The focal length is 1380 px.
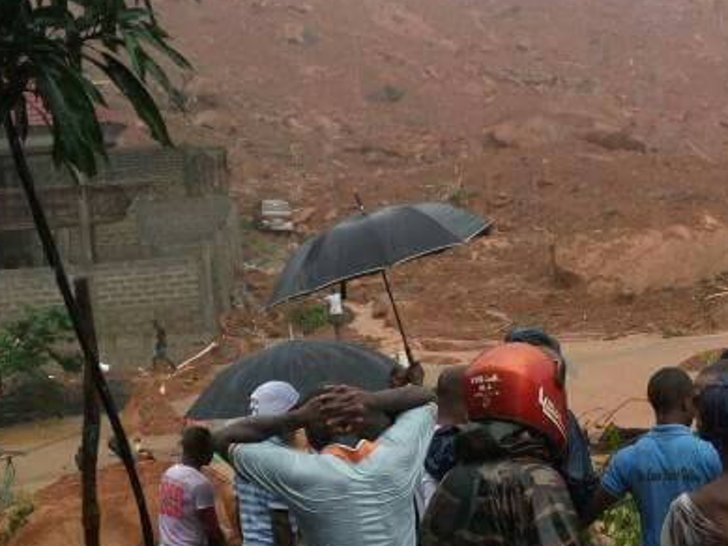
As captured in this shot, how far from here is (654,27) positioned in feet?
158

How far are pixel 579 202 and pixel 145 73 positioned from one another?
28.6 m

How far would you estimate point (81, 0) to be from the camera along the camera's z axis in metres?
3.33

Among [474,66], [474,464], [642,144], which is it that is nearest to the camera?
[474,464]

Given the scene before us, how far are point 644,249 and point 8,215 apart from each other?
12.1 m

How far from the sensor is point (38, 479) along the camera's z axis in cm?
1727

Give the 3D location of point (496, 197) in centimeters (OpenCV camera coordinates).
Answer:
(316, -180, 3274)

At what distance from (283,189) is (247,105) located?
20.4 feet

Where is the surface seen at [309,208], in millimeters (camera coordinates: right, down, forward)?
(-1275, -1550, 33621)

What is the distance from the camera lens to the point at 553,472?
2.80 metres

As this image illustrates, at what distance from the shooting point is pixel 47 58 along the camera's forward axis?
3120mm

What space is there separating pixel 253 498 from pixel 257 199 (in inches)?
1144

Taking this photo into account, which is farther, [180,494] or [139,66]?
[180,494]

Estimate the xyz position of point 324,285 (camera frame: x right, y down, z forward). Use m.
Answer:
(-0.19, 0.06, 7.00)

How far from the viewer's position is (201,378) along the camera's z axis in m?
22.6

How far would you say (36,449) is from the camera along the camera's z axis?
19325 millimetres

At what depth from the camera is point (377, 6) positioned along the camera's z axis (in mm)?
47733

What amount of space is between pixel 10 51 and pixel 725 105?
41725 millimetres

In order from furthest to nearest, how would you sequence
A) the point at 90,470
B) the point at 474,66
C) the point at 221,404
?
the point at 474,66 > the point at 221,404 > the point at 90,470

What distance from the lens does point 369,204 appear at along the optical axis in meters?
32.5

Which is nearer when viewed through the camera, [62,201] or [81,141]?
[81,141]

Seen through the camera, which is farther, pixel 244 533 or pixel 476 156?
pixel 476 156

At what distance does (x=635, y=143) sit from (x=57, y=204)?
16.4 m
